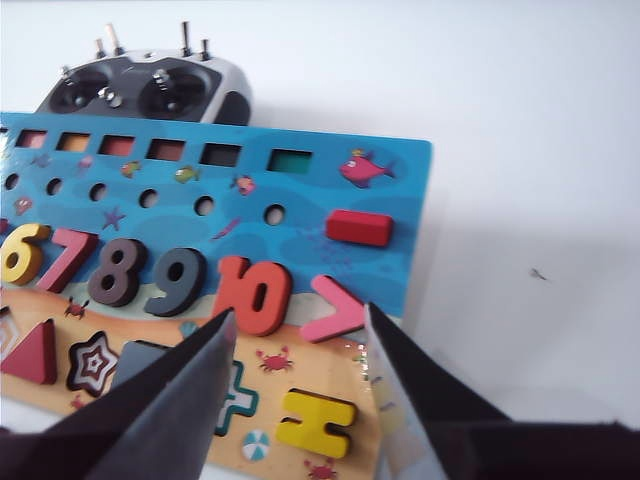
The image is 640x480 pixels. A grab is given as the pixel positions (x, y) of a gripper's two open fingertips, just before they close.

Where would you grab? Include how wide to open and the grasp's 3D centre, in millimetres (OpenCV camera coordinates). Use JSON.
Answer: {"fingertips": [[289, 225], [439, 231]], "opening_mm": 78, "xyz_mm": [18, -6, 232]}

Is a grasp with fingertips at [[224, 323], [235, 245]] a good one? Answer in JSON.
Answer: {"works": true}

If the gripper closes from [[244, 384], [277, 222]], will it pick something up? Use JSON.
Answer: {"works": true}

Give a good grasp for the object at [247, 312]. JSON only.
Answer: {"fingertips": [[246, 364], [258, 236]]}

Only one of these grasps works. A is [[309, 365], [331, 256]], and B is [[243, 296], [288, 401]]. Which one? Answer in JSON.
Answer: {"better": "A", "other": "misses"}

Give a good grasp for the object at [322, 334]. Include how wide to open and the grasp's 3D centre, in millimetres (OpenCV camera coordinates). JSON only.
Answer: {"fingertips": [[310, 256], [364, 358]], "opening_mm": 58, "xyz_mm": [5, 32, 224]}

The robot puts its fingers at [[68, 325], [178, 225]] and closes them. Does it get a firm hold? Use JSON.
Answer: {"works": true}

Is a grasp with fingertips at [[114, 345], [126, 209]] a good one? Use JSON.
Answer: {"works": true}

